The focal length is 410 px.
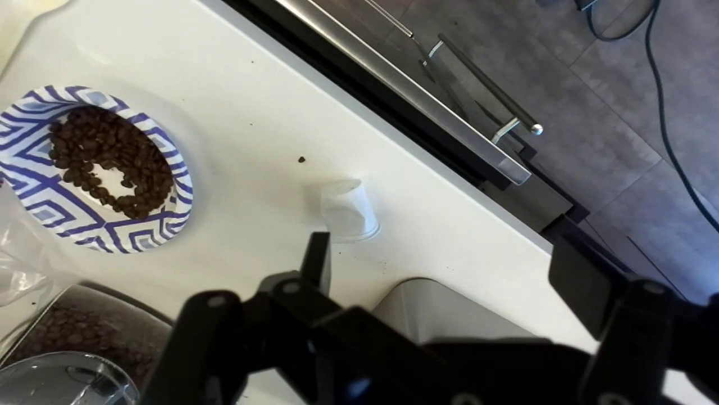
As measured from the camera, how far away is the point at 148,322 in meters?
0.415

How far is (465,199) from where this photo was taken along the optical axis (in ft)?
1.251

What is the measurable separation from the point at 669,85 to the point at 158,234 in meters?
1.370

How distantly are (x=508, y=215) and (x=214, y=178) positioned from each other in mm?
284

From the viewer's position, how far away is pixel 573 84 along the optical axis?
1171mm

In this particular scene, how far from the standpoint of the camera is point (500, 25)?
109.8 cm

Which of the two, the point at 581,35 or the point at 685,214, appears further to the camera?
the point at 685,214

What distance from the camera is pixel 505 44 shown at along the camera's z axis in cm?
112.1

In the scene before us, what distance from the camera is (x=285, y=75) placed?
1.057 feet

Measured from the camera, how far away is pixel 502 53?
113.2 centimetres

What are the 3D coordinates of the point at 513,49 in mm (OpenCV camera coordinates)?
(410, -422, 1127)

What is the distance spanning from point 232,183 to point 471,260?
24.3cm

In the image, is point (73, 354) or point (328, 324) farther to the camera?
point (73, 354)

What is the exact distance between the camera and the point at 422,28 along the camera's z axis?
1.104 metres

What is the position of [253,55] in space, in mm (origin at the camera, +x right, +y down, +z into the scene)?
(-83, -112, 314)

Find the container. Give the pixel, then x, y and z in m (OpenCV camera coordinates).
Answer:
(349, 212), at (-0.011, 0.007, 0.344)

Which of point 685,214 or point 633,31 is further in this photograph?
point 685,214

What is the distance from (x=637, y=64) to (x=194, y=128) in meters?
1.245

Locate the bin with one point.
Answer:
(427,312)
